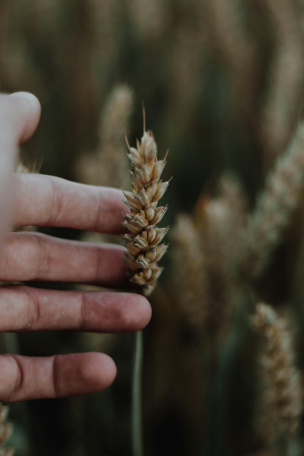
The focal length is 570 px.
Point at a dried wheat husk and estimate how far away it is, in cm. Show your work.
Position in the image: (145, 215)
Endpoints: (144, 127), (144, 293)
Span in pixels = 293 − 127 = 166 px
Actual span ≈ 5.8 cm
Depth = focal length × actual span / span in pixels = 570 × 5.8 / 166 = 19.9 cm
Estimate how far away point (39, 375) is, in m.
0.231
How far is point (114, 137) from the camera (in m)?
0.276
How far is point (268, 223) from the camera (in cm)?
26.7
